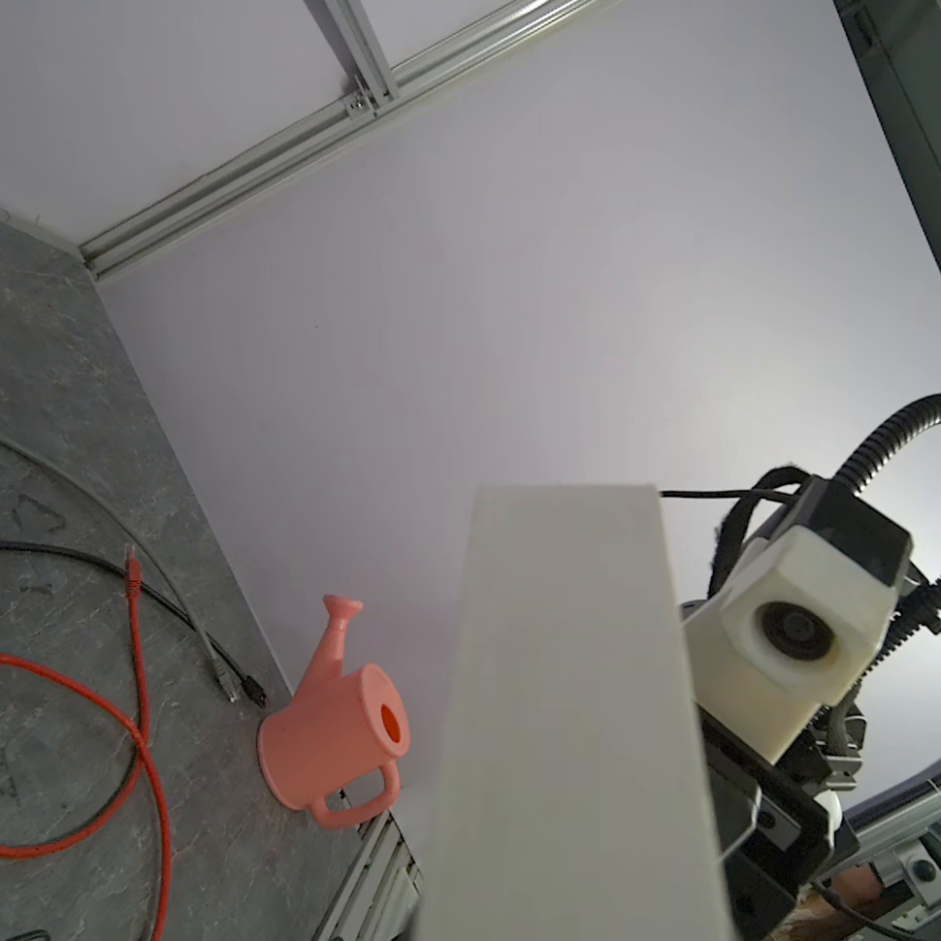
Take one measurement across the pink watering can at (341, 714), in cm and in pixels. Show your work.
Physical span ≈ 12.4 cm
Edge pixels: (296, 692), (408, 748)
Span in pixels = √((408 − 296)² + (748 − 692)²) = 125 px
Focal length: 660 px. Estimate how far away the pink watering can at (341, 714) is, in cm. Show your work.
Distance = focal length × physical span ÷ span in pixels = 660 × 12.4 ÷ 125 = 65.5 cm
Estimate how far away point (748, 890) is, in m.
0.078
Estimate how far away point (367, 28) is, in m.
0.660
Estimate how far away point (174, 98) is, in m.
0.659
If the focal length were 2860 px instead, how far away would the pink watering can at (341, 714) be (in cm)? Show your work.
Distance = focal length × physical span ÷ span in pixels = 2860 × 12.4 ÷ 125 = 283.7 cm
